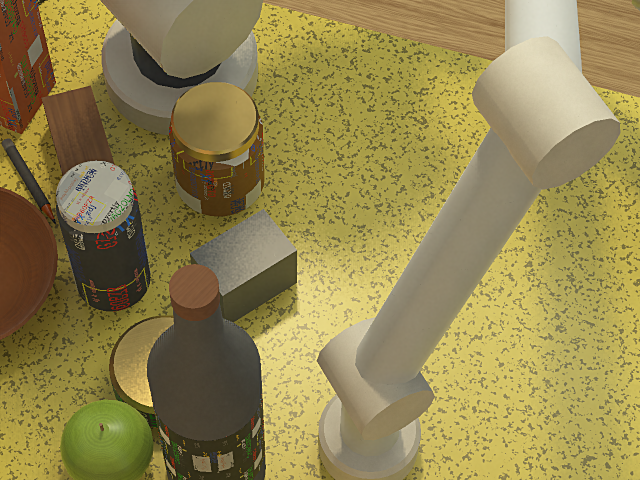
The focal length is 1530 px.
Guess how far the bottle located at (206,387) is from the lens. (Unit: inches)
=> 38.6 inches
Any idea how far the jar located at (103,235) is from the bottle located at (206,387) in inches?
=> 8.0 inches
Which of the spot at pixel (287,55) and the jar located at (103,235) is at the front, depth-wise?
=> the jar located at (103,235)
I'd like the distance from the camera to the block located at (249,264). (Unit: inches)
=> 47.4 inches
